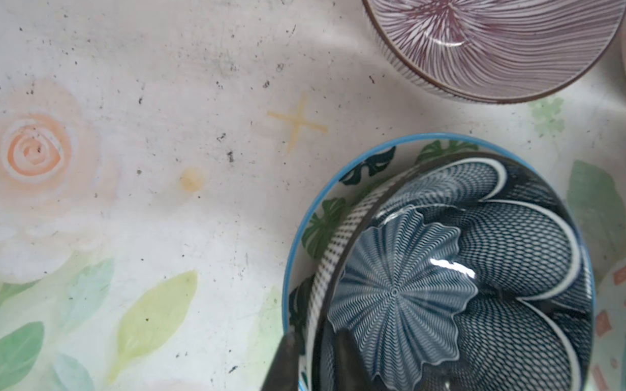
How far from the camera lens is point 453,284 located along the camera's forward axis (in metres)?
0.156

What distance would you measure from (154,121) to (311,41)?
94 mm

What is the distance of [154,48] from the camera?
179mm

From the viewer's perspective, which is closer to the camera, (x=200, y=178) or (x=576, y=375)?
(x=576, y=375)

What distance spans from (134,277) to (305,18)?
0.519ft

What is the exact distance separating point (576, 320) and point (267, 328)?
0.138 metres

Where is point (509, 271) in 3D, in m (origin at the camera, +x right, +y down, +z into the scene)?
(0.082, 0.029, 0.144)

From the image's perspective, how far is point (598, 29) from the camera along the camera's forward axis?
0.132 meters

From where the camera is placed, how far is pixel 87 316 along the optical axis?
7.34 inches

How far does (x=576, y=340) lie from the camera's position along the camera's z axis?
0.130 meters

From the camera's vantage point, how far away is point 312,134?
0.184m

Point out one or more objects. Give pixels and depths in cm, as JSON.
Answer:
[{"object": "green leaf bowl", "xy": [318, 228], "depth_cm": 13.4}, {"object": "dark blue petal bowl", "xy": [466, 303], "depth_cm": 15.5}]

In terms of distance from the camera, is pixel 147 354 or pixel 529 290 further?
pixel 147 354

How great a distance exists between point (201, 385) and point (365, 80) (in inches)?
6.88

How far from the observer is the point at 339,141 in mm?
185

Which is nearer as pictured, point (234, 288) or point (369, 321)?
point (369, 321)

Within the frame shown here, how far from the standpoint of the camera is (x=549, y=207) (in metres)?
0.127

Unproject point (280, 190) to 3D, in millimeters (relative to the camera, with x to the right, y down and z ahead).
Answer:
(-17, -3, 186)
